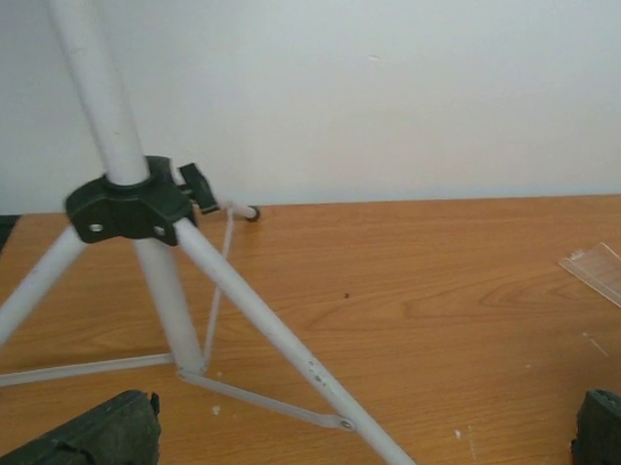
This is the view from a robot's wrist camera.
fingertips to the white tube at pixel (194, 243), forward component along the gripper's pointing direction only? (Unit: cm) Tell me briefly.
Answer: Looks like 13.9 centimetres.
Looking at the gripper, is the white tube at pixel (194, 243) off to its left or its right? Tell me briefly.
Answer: For the white tube at pixel (194, 243), it's left.
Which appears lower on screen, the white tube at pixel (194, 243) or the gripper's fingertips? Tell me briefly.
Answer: The gripper's fingertips are lower in the image.
